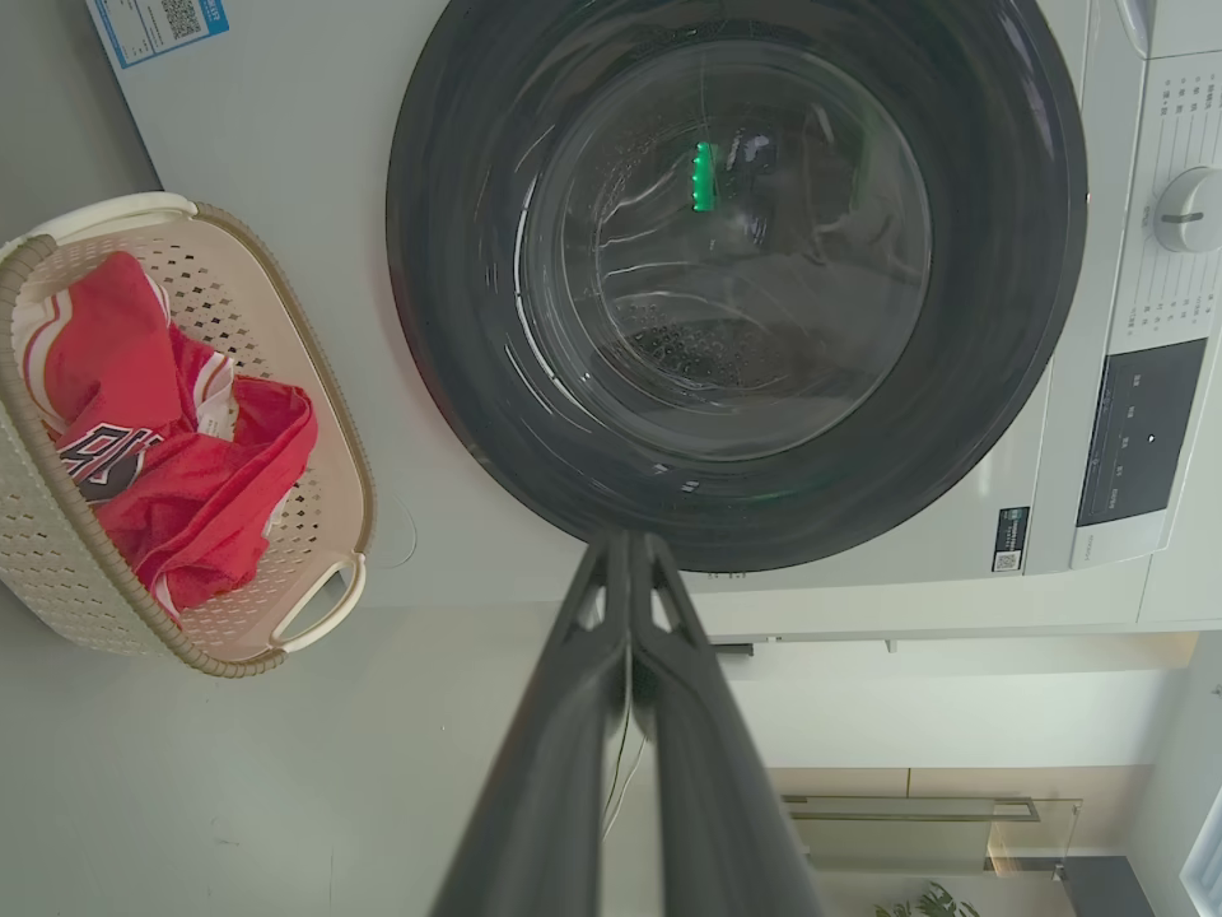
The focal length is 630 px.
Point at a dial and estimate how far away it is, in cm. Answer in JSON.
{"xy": [1199, 209], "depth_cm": 42.2}
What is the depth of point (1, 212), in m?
0.377
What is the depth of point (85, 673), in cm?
41.7
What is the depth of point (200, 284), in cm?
43.3
